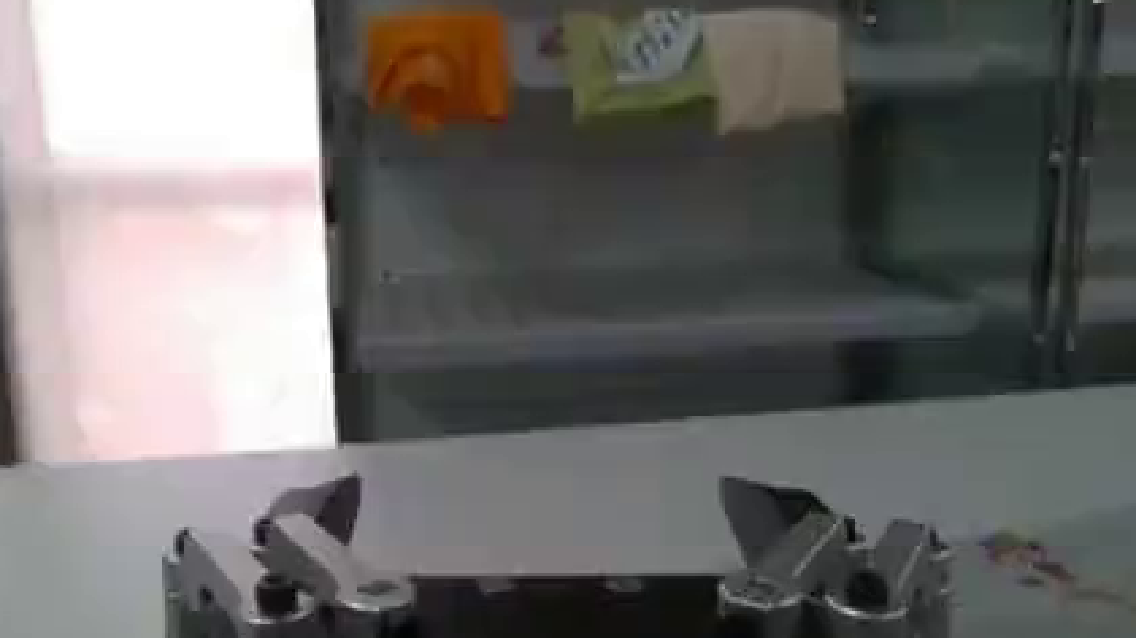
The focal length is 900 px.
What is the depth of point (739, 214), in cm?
162.5
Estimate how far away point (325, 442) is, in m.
1.809
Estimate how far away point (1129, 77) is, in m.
1.336
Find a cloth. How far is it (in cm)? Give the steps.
Location: (772, 50)
Edge pixels: (768, 10), (779, 123)
Size in the image = sqrt((779 - 768)^2 + (123 - 10)^2) = 114 px
Real size: about 15.3 cm
Distance = focal length * real size / size in the image = 900 * 15.3 / 114 = 120.8 cm
